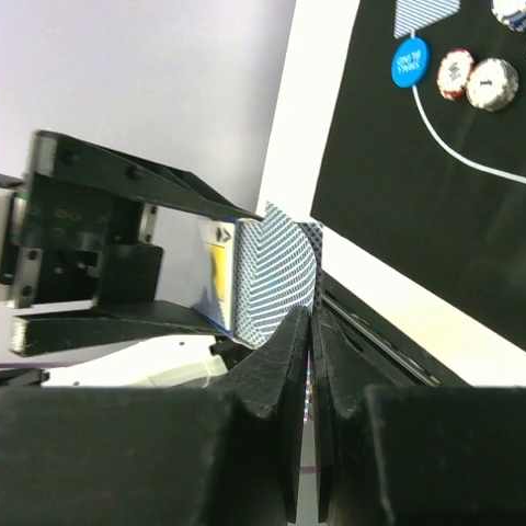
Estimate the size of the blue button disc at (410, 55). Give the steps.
Physical size ≈ 5.3 cm
Endpoints: (410, 37), (410, 87)
Apparent size = 87 - 37 = 50 px
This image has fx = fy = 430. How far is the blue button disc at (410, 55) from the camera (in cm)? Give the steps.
Depth = focal length * physical size / apparent size = 430 * 5.3 / 50 = 45.6 cm
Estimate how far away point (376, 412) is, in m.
0.041
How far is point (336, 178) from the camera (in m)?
0.570
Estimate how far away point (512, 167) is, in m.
0.364
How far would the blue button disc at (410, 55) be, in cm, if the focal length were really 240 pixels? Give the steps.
Depth = focal length * physical size / apparent size = 240 * 5.3 / 50 = 25.4 cm
